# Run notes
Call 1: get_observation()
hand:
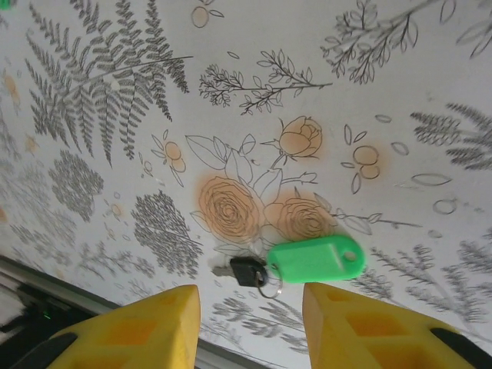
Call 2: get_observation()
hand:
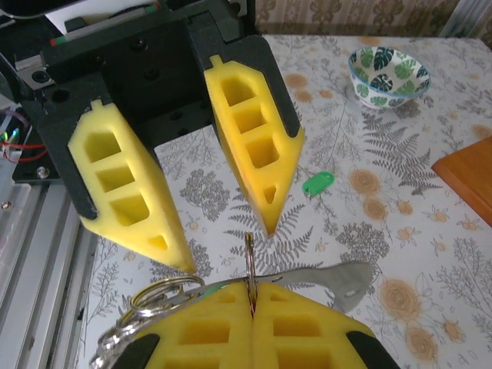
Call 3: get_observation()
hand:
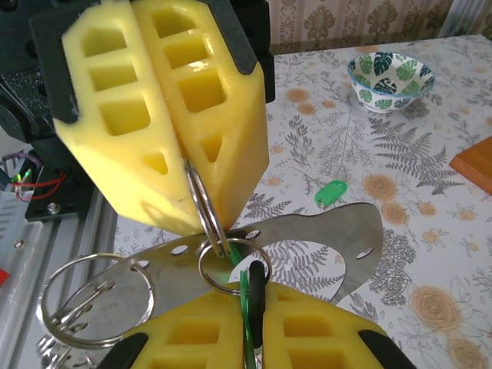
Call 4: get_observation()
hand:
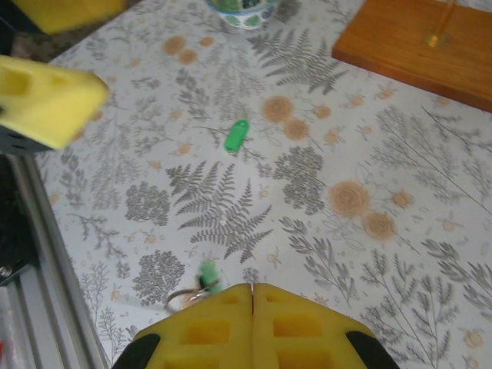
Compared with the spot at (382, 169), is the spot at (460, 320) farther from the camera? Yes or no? No.
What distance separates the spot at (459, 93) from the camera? 330 mm.
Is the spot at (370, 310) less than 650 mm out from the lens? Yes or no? Yes.
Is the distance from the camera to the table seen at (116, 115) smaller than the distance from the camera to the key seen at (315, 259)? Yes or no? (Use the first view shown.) No.
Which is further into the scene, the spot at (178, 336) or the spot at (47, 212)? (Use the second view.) The spot at (47, 212).
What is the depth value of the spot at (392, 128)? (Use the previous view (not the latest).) 441 mm.
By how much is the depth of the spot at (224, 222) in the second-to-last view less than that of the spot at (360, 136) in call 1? 41 mm.
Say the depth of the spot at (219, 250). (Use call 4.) 332 mm.
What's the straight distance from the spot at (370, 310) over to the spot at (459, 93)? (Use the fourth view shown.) 254 mm.
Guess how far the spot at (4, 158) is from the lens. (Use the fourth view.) 451 mm.
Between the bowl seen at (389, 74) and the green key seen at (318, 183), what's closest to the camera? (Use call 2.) The green key.
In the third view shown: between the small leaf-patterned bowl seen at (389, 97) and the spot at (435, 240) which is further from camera The small leaf-patterned bowl seen at (389, 97).
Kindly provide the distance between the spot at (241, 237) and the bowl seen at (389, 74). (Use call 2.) 375 mm.
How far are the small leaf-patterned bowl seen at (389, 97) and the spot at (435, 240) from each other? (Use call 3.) 201 mm.
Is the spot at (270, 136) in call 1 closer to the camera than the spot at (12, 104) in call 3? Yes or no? Yes.
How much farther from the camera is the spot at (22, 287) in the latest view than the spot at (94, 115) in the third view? 300 mm.
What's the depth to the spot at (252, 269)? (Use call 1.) 159 mm.
